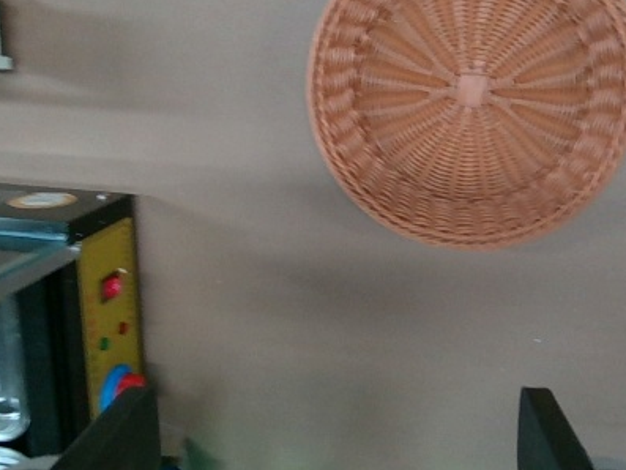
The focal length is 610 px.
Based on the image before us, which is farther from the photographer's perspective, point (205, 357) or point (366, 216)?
point (205, 357)

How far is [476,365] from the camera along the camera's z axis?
65.4 centimetres

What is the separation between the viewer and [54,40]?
66.0cm

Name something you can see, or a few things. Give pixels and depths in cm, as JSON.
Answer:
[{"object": "basket", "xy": [475, 76], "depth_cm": 55.3}]

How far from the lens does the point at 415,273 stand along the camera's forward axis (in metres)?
0.640

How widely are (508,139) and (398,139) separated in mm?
106

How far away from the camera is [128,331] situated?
27.69 inches

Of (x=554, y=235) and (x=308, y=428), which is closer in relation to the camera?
(x=554, y=235)

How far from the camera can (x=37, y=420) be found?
64.1cm

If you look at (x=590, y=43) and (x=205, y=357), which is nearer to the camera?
(x=590, y=43)

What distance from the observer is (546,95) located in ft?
1.780

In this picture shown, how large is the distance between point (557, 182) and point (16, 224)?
1.637 ft

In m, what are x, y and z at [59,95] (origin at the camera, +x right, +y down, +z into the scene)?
(-0.267, -0.149, 0.677)

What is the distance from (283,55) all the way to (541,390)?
0.520 m

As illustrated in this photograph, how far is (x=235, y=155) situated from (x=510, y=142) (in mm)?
281

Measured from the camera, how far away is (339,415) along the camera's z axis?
71.3 centimetres

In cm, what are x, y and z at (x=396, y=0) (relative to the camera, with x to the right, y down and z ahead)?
(7.7, -21.6, 54.7)

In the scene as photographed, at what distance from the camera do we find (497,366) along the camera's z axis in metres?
0.649
